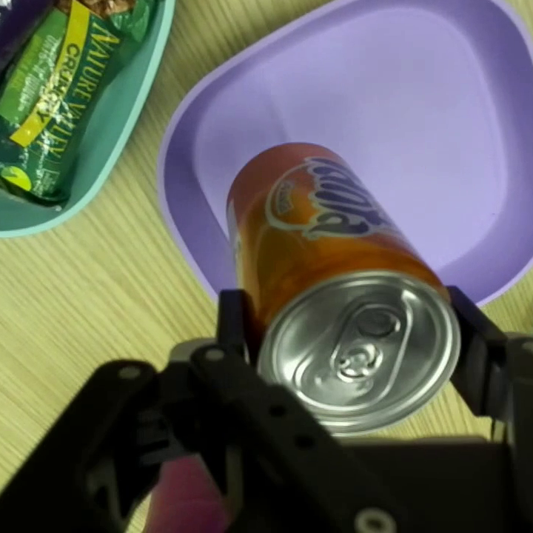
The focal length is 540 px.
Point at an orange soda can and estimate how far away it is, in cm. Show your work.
Position in the image: (309, 215)
Opposite edges: (260, 345), (400, 231)
Span in the image = sqrt((400 - 260)**2 + (345 - 231)**2) = 181 px
Physical span ~ 5.2 cm
Depth = focal length * physical span / span in the image = 540 * 5.2 / 181 = 15.5 cm
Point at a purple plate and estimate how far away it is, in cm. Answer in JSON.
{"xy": [391, 82], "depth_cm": 26.3}
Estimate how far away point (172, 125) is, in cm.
23.8
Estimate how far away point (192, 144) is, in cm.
27.0
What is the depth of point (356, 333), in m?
0.143
